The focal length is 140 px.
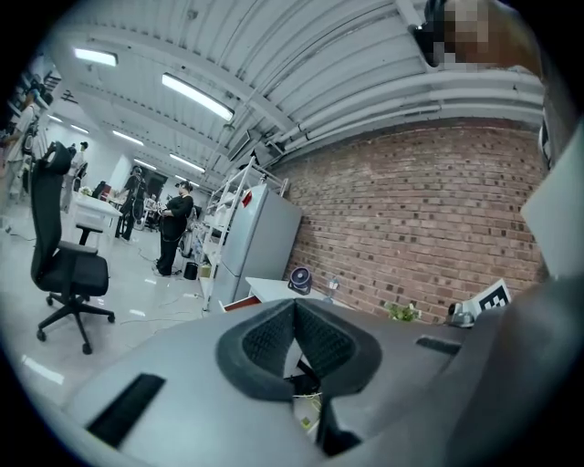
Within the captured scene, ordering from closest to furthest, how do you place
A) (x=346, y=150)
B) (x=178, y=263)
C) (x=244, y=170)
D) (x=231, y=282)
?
(x=231, y=282)
(x=346, y=150)
(x=244, y=170)
(x=178, y=263)

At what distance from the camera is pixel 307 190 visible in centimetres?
165.2

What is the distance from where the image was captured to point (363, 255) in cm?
97.9

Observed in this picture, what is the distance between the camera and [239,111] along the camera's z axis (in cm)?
172.9

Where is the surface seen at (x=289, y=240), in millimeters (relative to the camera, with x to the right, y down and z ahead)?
(-39, 73, 1415)

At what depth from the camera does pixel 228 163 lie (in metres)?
3.517

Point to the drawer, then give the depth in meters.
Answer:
(239, 302), 0.878 meters

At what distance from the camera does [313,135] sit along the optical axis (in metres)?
1.513

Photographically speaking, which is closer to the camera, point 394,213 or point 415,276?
point 415,276

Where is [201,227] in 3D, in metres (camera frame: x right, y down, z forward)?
(-2.000, -0.125, 2.659)

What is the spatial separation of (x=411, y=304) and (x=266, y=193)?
1.300 metres

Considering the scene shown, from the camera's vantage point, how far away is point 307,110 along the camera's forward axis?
1.539m

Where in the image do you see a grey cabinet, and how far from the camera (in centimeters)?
(260,242), 118.6 centimeters

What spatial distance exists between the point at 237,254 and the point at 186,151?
14.055 ft

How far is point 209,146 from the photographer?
2.591 m

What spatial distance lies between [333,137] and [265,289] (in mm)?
1949

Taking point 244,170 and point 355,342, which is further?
point 244,170

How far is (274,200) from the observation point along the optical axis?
122.9 centimetres

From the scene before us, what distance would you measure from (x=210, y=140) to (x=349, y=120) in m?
3.054
